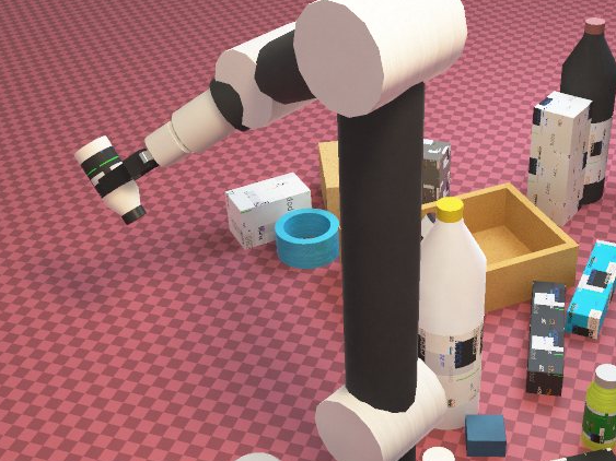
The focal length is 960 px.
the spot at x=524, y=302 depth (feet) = 4.7
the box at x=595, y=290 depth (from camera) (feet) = 4.5
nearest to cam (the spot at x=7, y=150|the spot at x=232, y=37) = spot at x=7, y=150
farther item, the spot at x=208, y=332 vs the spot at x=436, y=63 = spot at x=208, y=332
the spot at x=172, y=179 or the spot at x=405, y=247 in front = spot at x=405, y=247
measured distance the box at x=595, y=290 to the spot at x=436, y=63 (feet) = 2.3
